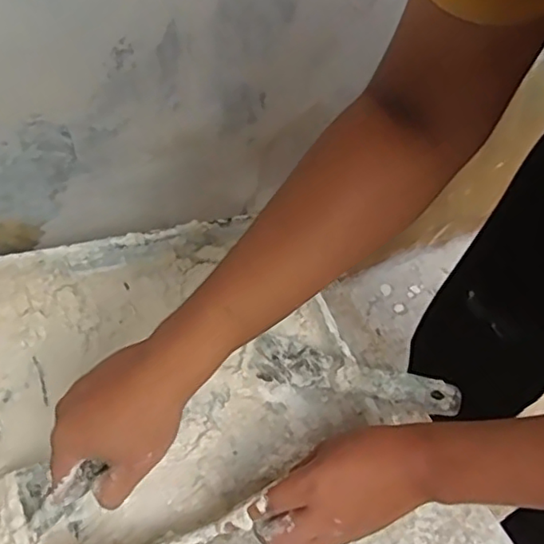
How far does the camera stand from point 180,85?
2.017 feet

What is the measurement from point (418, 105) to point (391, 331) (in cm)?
92.6

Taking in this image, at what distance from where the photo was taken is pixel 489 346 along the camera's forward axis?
2.291 feet

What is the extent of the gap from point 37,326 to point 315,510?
0.31 meters

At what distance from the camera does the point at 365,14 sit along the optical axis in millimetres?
662

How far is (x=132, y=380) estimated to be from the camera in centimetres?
39.1

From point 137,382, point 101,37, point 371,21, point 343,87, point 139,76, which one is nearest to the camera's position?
point 137,382

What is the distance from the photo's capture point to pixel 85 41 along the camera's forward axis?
51.6cm

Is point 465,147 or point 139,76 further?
point 139,76

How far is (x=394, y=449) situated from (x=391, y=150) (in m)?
0.22

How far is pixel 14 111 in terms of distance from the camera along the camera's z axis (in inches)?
21.05

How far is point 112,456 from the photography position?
0.40 metres

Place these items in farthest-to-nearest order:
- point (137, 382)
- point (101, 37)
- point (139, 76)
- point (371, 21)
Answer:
point (371, 21) > point (139, 76) > point (101, 37) > point (137, 382)

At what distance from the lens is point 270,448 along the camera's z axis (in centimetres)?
54.8

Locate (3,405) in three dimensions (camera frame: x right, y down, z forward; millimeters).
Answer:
(-243, 121, 541)

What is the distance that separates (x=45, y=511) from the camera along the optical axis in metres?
0.44

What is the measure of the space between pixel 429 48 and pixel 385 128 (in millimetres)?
54

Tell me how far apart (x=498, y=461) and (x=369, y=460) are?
8.6 cm

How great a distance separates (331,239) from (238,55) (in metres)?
0.30

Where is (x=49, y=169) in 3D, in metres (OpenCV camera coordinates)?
(-0.230, -0.106, 0.611)

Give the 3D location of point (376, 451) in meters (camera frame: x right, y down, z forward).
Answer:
(0.075, 0.131, 0.459)

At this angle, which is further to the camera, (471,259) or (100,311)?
(471,259)

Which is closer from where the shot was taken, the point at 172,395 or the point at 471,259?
the point at 172,395
